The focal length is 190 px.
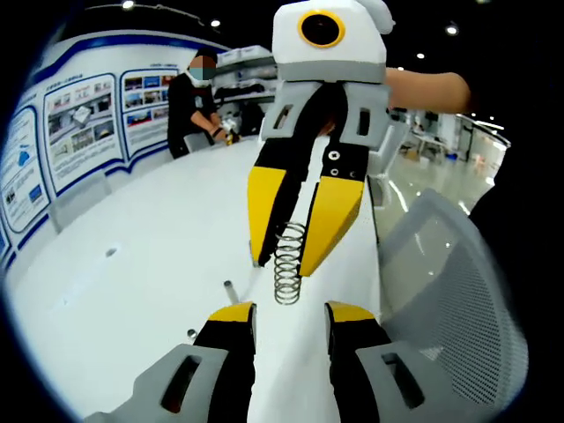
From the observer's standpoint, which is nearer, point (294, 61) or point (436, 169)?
point (294, 61)

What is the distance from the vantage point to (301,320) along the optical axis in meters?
0.233

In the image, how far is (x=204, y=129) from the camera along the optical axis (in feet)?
4.360

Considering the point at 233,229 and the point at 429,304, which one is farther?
the point at 233,229

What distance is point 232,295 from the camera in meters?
0.227

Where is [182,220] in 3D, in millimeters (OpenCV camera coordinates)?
(-279, 13, 448)

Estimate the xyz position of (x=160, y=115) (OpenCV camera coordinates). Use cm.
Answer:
(-163.3, -130.0, 175.9)

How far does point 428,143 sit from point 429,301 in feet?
18.146

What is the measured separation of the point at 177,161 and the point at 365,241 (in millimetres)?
1185

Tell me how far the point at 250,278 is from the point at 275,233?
23.1 cm

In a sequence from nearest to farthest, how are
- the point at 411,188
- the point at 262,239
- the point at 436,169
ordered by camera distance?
the point at 262,239 < the point at 411,188 < the point at 436,169

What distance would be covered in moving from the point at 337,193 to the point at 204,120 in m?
1.484

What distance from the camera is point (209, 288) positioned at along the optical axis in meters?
0.276

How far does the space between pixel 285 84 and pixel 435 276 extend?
308 mm

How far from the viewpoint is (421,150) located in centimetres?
386.0

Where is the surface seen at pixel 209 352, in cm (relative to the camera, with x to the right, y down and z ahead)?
(-3.0, 5.3, 5.4)

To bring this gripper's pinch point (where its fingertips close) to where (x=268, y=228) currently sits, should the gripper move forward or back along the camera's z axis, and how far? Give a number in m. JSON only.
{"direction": "back", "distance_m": 0.026}

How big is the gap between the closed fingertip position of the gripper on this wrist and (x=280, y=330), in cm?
14.3

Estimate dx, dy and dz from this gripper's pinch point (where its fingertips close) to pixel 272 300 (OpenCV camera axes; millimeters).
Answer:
(-25, 69, 148)

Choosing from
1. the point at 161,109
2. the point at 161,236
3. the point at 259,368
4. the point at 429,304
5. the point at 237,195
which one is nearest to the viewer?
the point at 259,368

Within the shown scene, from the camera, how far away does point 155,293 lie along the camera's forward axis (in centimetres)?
25.1

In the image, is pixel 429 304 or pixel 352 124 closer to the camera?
pixel 352 124

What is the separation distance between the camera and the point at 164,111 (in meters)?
1.783

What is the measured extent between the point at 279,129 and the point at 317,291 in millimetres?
248

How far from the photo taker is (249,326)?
0.078 m

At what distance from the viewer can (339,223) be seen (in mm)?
79

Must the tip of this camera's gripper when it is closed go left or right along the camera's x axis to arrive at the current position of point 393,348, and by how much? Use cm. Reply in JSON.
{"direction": "right", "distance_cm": 3.7}
